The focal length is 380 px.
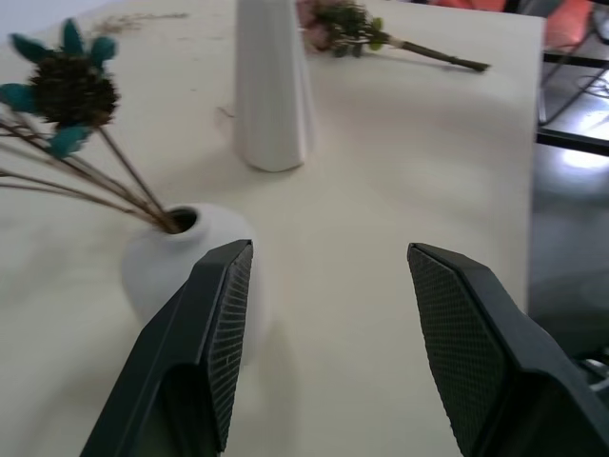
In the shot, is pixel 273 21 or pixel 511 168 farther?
pixel 511 168

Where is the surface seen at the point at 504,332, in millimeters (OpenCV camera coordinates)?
(33, 17, 62)

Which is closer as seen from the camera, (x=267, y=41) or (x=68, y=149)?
(x=68, y=149)

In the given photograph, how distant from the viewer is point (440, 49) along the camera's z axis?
0.536m

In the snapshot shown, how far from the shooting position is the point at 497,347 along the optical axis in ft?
0.199

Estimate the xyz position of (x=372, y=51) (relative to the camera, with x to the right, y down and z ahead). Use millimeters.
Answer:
(94, -249, 531)

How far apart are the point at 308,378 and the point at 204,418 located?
15.2 centimetres

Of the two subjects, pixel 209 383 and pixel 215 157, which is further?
pixel 215 157

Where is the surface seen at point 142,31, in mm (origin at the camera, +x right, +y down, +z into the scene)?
(-274, -330, 629)

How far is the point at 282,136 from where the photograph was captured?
1.032ft

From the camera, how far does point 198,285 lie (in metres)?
0.073

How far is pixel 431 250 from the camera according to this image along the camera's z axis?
0.095m

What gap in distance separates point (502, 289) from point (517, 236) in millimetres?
241

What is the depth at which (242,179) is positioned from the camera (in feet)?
1.107

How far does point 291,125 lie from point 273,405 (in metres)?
0.211

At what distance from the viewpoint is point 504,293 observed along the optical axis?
71 mm

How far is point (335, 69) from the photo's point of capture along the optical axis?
49.5 centimetres

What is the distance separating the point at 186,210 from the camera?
155 millimetres

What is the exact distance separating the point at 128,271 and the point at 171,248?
19 mm

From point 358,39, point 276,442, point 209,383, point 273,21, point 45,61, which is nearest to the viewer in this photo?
point 209,383

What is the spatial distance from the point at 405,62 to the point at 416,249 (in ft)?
1.556

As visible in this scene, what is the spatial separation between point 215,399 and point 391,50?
1.843 ft

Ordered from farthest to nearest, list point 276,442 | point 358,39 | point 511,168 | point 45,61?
point 358,39
point 511,168
point 276,442
point 45,61
